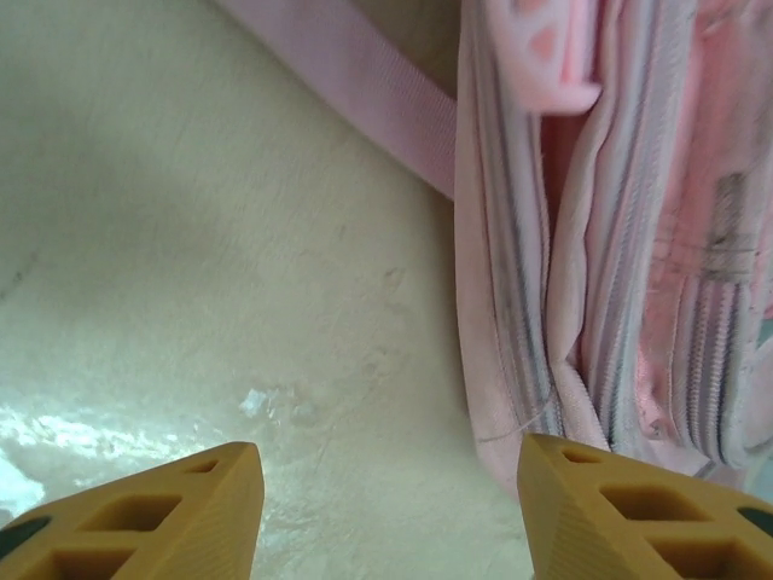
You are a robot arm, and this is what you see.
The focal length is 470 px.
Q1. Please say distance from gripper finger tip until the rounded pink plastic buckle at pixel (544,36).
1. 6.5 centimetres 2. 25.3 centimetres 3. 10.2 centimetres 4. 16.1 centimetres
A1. 3. 10.2 centimetres

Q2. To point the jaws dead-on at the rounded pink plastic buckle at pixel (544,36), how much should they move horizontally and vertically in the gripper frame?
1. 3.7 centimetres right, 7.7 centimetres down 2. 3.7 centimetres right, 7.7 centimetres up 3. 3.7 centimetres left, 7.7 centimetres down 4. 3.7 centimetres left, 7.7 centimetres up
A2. 2. 3.7 centimetres right, 7.7 centimetres up

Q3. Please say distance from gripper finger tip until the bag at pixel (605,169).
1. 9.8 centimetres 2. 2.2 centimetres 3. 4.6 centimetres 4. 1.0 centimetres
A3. 1. 9.8 centimetres

